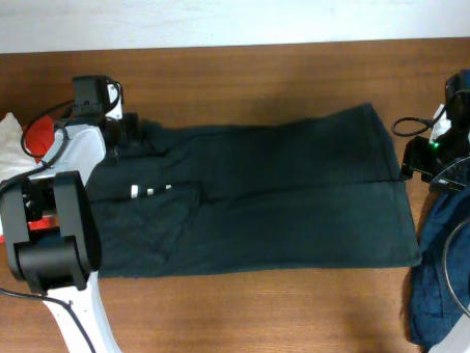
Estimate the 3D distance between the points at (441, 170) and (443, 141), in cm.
5.6
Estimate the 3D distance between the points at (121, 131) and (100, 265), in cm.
35.8
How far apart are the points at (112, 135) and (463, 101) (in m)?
0.531
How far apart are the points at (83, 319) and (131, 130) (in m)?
0.423
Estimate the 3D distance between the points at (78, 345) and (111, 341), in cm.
6.0
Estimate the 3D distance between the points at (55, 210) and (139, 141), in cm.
35.5
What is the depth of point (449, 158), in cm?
73.2
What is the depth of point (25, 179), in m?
0.560
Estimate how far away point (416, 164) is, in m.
0.781
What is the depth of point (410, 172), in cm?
80.4
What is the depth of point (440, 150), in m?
0.744
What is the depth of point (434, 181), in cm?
79.0
